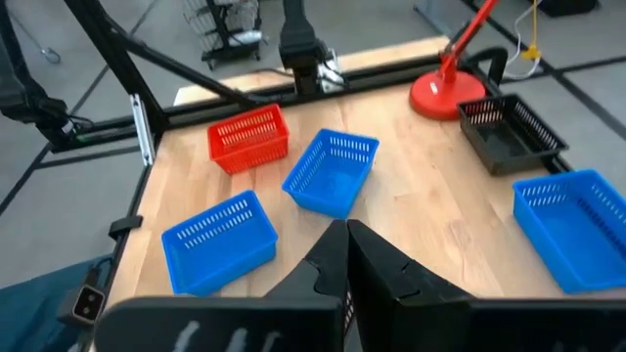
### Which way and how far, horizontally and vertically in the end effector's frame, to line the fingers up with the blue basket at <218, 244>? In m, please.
0.165 metres to the left, then 0.221 metres down

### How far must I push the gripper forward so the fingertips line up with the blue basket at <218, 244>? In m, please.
0.342 metres

